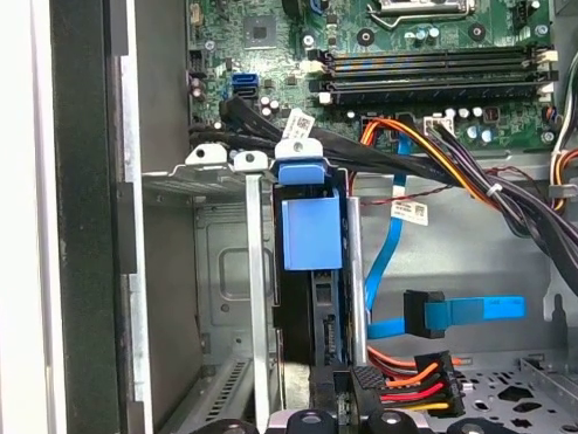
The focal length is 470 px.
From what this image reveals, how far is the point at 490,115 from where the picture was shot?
11.69 inches

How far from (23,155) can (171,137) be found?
0.147m

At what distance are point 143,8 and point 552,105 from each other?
0.259 metres

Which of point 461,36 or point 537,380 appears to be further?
point 461,36

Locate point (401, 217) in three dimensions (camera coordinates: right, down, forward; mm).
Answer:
(65, 0, 264)

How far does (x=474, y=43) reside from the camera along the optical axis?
0.995ft

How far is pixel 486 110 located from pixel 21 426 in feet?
1.291

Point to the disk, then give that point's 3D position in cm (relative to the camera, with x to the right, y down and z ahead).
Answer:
[312,236], at (0.9, 0.7, 17.0)

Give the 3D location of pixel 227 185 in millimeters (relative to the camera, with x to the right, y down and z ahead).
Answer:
(-32, -17, 244)

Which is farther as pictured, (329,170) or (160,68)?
(160,68)

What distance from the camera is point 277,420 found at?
4.68 inches

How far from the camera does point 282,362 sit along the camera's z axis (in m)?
0.176

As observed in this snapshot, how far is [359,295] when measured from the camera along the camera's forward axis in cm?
18.0

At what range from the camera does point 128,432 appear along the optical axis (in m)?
0.162

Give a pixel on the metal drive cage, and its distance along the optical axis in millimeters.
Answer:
(224, 275), 326 millimeters

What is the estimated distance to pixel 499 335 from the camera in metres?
0.320

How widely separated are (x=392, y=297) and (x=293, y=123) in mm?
154

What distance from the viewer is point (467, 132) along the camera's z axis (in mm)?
296

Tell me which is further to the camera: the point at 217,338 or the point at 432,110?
the point at 217,338
